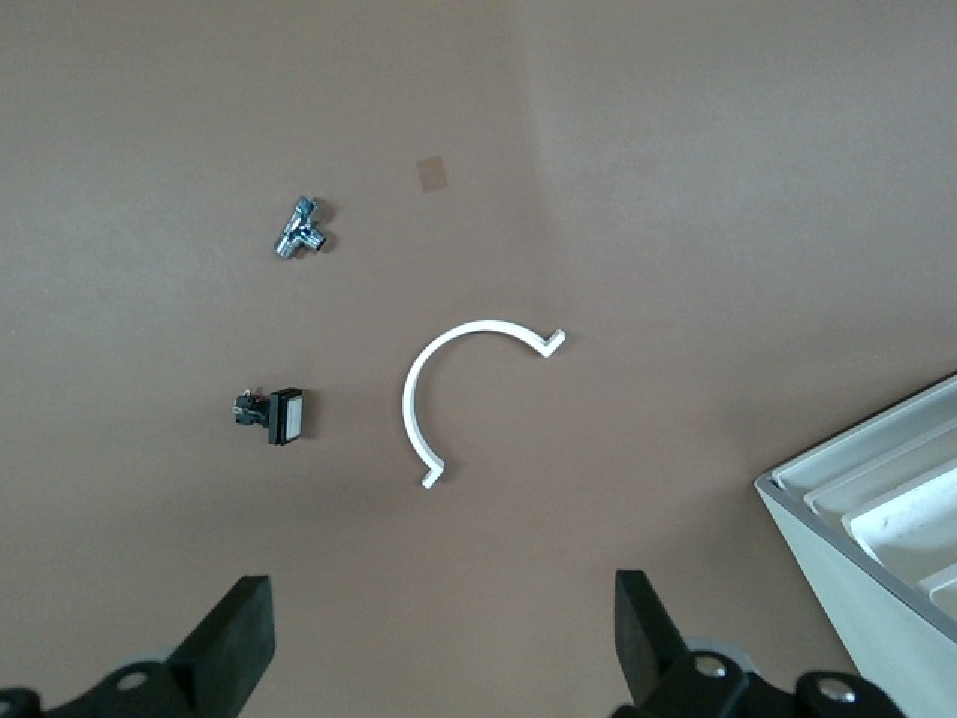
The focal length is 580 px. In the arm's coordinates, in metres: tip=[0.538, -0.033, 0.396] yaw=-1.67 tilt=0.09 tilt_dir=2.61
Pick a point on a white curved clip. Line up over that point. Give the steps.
White curved clip: pixel (489, 325)
Going straight down, the gripper lands at: (487, 360)
Offset right in the picture ≈ 0.003 m
Offset up in the picture ≈ 0.034 m
Picture right, in the arm's axes = (cos(yaw), sin(yaw)) = (cos(-1.67), sin(-1.67)) = (-0.099, -0.995)
Picture up, in the arm's axes = (-sin(yaw), cos(yaw)) = (0.995, -0.099)
Move = offset right · picture right + offset up · picture up = 0.003 · (-0.099, -0.995) + 0.034 · (0.995, -0.099) = (0.034, -0.006) m
Goal = tip + move = (0.538, -0.033) + (0.034, -0.006) = (0.572, -0.039) m
Length of the move = √(0.034² + (-0.006)²) = 0.035 m
Lined up already (within 0.02 m)? 0.035 ≥ 0.02, so no
